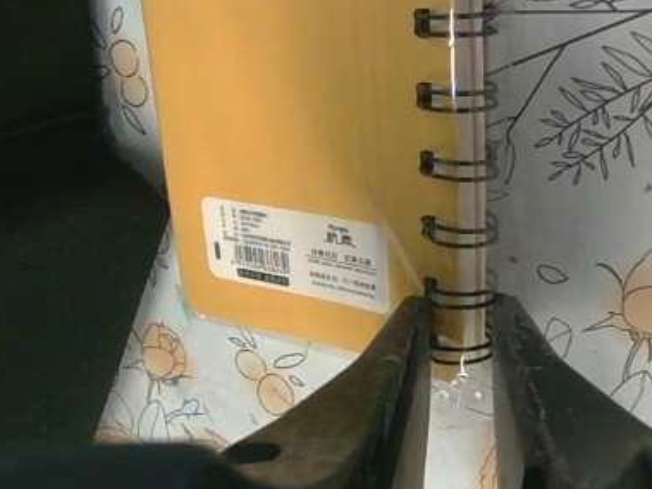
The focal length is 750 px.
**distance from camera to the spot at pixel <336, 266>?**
16.1 centimetres

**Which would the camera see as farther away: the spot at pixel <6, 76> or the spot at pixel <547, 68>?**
the spot at pixel <6, 76>

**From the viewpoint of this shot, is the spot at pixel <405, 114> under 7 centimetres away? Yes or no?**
no

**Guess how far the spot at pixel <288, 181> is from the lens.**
16.1 centimetres

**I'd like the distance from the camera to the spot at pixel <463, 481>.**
17.3 centimetres

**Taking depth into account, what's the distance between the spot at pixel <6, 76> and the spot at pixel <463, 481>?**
13.4 centimetres

